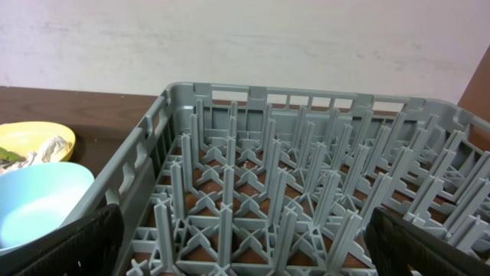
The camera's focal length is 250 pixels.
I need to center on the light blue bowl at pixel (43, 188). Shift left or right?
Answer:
left
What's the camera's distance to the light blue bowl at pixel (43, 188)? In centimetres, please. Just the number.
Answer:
29.0
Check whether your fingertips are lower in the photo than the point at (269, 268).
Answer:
no
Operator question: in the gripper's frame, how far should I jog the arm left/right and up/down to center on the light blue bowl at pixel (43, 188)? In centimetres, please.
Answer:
left 23.6, down 10.5
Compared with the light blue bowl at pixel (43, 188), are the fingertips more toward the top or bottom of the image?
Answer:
bottom
